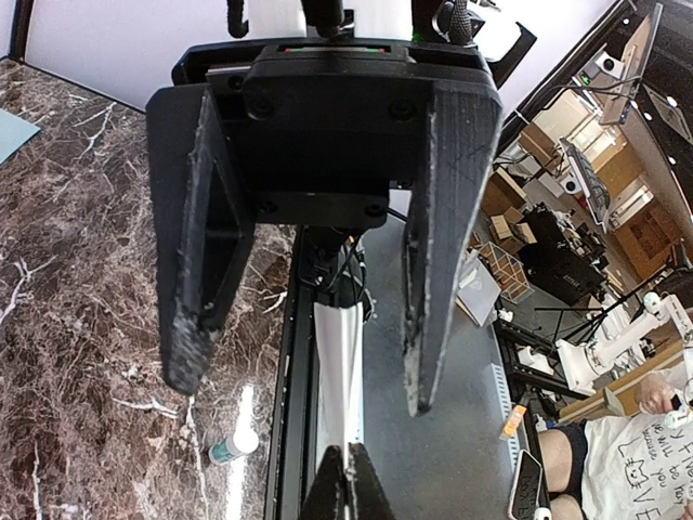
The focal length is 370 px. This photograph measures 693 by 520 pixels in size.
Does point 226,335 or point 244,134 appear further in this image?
point 226,335

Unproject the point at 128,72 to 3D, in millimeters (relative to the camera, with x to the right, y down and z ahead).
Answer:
(-405, -366, 577)

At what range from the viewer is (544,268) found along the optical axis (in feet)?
10.468

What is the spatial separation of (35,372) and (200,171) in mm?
354

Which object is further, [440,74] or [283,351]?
[283,351]

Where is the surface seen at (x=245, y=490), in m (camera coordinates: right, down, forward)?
(-0.097, 0.239, 0.331)

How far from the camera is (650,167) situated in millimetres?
3966

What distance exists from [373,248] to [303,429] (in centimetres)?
39.3

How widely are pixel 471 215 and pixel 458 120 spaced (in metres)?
0.024

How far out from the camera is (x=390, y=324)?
60.9 centimetres

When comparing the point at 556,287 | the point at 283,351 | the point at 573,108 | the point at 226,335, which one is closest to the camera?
the point at 226,335

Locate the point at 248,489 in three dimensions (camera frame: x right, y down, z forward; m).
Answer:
(-0.094, 0.239, 0.333)

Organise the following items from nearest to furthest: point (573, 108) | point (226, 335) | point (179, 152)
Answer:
point (179, 152)
point (226, 335)
point (573, 108)

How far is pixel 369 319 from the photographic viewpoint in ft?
1.941

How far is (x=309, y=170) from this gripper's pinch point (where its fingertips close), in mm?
95

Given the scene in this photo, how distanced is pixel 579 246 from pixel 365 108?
393.2 cm

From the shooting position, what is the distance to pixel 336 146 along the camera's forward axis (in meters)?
0.121

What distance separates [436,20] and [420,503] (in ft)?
1.739

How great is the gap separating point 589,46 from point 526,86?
0.161 meters

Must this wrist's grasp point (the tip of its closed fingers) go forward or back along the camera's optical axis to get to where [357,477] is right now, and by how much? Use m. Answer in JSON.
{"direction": "back", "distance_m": 0.019}

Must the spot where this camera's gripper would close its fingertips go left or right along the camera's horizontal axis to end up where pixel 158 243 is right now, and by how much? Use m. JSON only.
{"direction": "left", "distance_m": 0.046}

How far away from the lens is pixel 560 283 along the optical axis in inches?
127.83

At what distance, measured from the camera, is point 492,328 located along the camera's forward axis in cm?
78.9

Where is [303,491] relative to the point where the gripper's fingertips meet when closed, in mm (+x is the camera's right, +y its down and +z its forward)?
(-40, 203, 269)

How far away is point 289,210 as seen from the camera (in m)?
0.139

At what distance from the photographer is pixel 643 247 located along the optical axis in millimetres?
4084

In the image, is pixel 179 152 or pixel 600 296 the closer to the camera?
pixel 179 152
